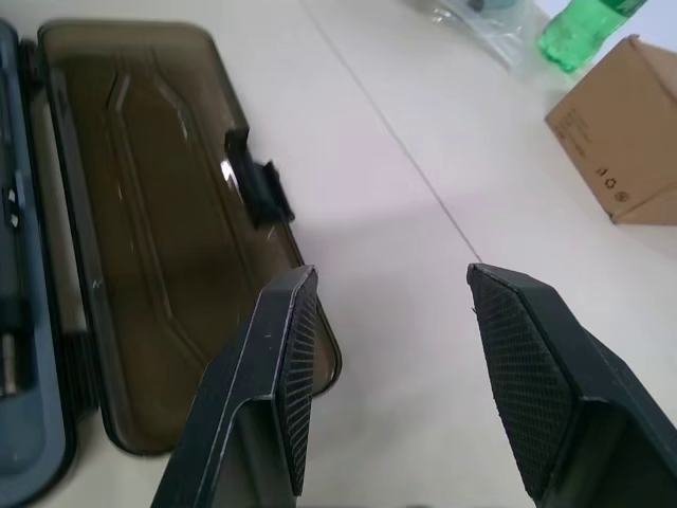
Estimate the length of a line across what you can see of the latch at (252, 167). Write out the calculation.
Actual size ≈ 4.8 cm
Edges: (237, 128), (274, 223)
Apparent size = √((274 − 237)² + (223 − 128)²) = 102 px
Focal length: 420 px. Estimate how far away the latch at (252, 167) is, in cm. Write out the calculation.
Depth = focal length × actual size ÷ apparent size = 420 × 4.8 ÷ 102 = 19.8 cm
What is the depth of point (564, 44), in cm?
43.9
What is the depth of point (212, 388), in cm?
6.1
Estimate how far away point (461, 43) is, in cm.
38.6
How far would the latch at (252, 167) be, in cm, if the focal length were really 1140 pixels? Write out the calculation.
Depth = focal length × actual size ÷ apparent size = 1140 × 4.8 ÷ 102 = 53.6 cm
